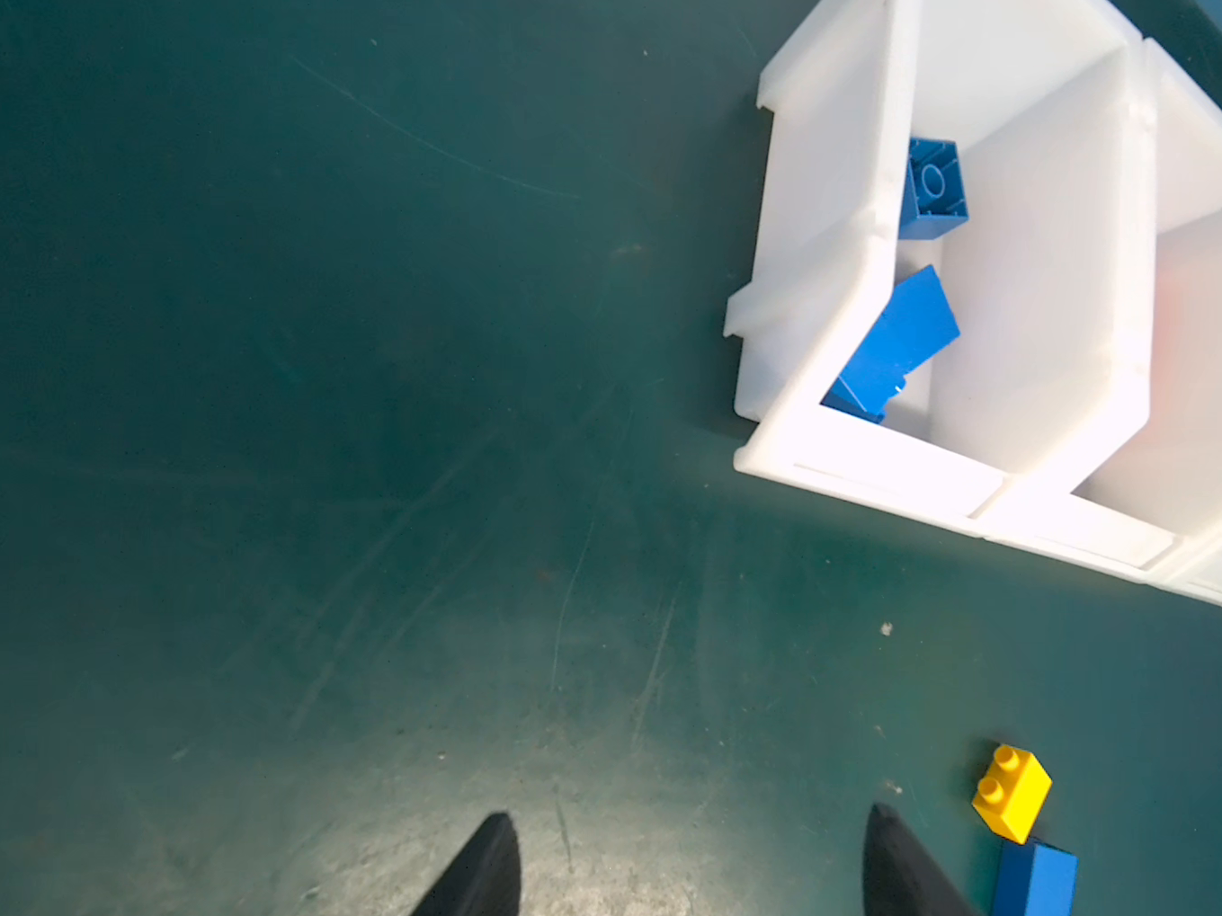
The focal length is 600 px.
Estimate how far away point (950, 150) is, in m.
0.254
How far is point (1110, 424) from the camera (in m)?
0.208
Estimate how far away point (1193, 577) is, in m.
0.295
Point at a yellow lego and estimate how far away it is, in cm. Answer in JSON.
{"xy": [1014, 787], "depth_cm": 26.1}
